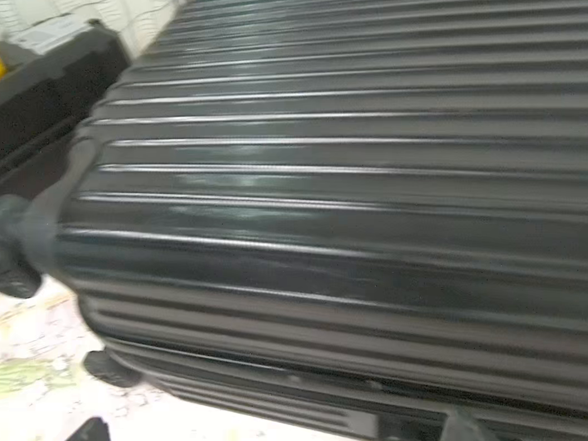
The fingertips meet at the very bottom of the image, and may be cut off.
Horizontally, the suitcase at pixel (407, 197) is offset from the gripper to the right.
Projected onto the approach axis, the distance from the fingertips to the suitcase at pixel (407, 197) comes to 7.4 cm.
